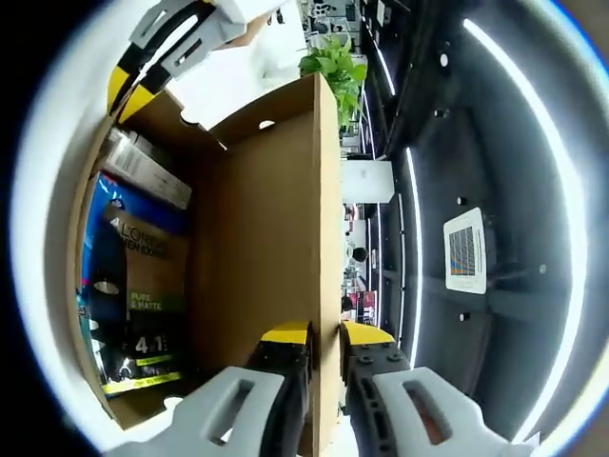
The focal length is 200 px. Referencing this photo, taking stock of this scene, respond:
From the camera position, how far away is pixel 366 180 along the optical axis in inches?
189.41

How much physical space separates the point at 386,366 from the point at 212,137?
10.33 inches

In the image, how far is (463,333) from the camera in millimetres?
1869

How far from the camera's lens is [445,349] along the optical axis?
7.136 ft

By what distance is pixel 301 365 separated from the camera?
67mm

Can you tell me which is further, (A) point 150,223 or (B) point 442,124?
(B) point 442,124

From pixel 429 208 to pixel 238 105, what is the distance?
11.177ft

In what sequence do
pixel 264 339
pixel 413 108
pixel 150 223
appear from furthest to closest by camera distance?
pixel 413 108, pixel 150 223, pixel 264 339

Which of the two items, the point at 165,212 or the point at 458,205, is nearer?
the point at 165,212

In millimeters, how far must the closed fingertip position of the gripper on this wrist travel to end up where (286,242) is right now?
67

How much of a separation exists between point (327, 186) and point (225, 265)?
12.9cm

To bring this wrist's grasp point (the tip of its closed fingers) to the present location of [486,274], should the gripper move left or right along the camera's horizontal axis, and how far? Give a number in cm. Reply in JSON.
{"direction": "right", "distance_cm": 182.8}

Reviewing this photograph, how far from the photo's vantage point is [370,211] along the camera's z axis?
528.3cm

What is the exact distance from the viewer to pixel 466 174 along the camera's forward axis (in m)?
2.020

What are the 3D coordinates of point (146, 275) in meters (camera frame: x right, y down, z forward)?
(-0.158, 0.040, 0.134)

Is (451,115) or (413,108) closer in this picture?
(451,115)

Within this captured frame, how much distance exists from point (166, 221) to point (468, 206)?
2.868 meters

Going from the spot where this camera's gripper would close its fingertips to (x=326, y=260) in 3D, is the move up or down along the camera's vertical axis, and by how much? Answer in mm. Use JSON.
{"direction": "up", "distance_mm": 40}

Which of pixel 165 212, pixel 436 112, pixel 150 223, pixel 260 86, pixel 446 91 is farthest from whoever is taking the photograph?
pixel 436 112

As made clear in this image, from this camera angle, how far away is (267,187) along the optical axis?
17.9cm

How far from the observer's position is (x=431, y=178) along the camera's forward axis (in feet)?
9.588

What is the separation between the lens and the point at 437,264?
280.2 cm

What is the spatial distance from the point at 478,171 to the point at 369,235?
3687 mm

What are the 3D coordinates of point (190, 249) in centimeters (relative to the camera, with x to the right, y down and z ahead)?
(-14.8, 2.1, 20.4)

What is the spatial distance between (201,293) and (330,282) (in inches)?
6.24

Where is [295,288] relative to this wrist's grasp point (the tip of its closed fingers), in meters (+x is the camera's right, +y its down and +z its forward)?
(-0.027, -0.013, 0.020)

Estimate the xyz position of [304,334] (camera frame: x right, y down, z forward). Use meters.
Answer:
(-0.006, 0.049, 0.089)
